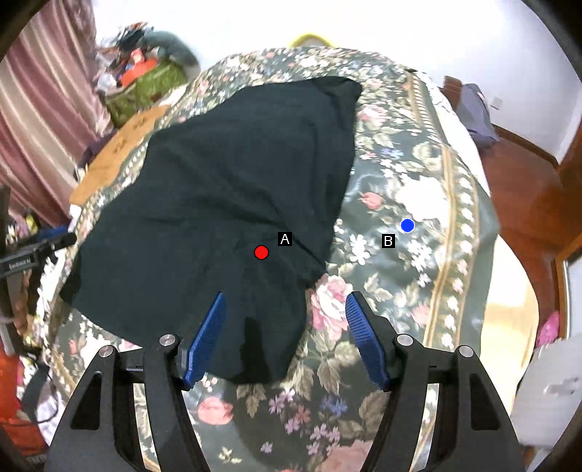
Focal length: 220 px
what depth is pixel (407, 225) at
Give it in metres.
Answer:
0.194 metres.
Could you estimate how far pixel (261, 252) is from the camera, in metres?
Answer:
0.199 metres.
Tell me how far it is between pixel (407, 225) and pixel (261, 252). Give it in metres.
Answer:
0.140 metres.
